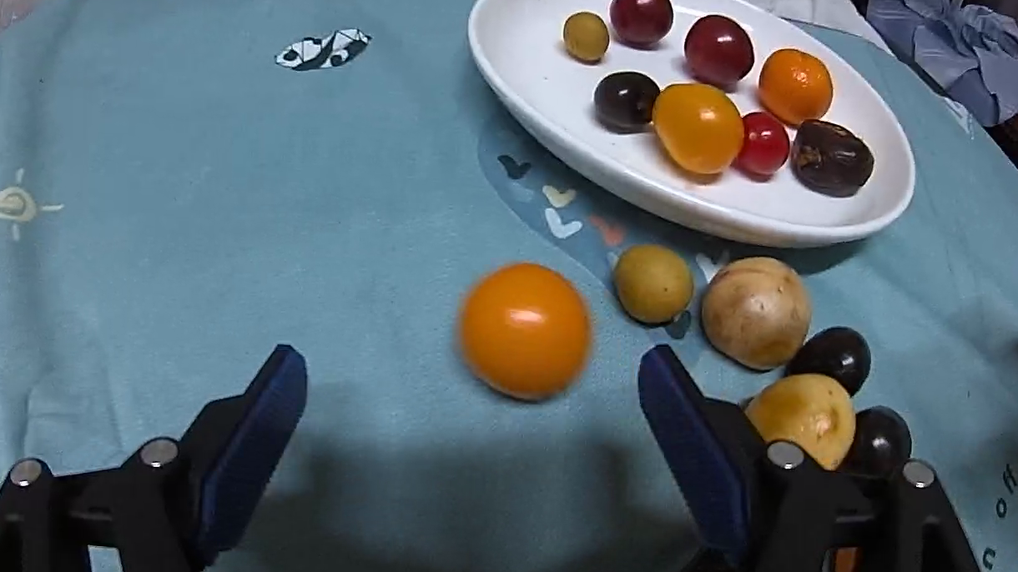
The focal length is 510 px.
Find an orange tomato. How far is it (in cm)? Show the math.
Location: (524, 331)
Endpoints: (464, 300), (586, 361)
Size in pixels = √((586 − 464)² + (361 − 300)²) = 136 px
Actual size ≈ 3.7 cm
Depth = focal length × actual size / size in pixels = 510 × 3.7 / 136 = 13.9 cm
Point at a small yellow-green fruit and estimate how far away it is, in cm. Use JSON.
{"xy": [653, 283], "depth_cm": 15.5}
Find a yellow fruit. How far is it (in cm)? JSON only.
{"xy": [802, 418], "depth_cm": 11.0}
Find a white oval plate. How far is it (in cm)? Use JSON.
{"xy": [837, 210], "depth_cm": 19.8}
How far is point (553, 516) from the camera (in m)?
0.12
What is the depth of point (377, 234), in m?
0.18
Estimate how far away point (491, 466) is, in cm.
12.9
